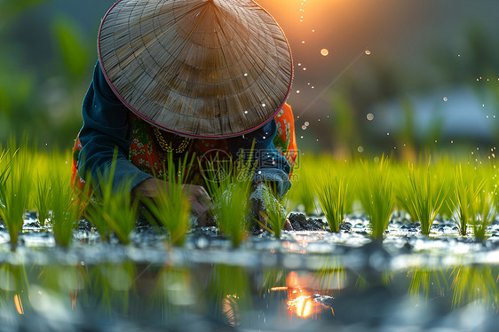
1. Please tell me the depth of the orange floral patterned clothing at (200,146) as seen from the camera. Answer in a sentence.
The camera sees the orange floral patterned clothing at (200,146) at a depth of 1.80 m.
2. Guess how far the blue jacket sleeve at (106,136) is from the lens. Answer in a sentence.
In camera coordinates, the blue jacket sleeve at (106,136) has a depth of 1.65 m.
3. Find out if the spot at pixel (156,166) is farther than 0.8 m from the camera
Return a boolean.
true
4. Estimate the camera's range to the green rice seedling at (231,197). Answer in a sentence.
In this image, the depth of the green rice seedling at (231,197) is roughly 1.53 m.
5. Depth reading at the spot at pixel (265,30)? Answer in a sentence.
From the viewpoint of this photo, the spot at pixel (265,30) is 1.71 m away.
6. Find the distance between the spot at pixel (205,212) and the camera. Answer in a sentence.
The spot at pixel (205,212) has a depth from the camera of 1.60 m.
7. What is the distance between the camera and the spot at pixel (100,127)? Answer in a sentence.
Seen from the camera, the spot at pixel (100,127) lies at a depth of 1.64 m.
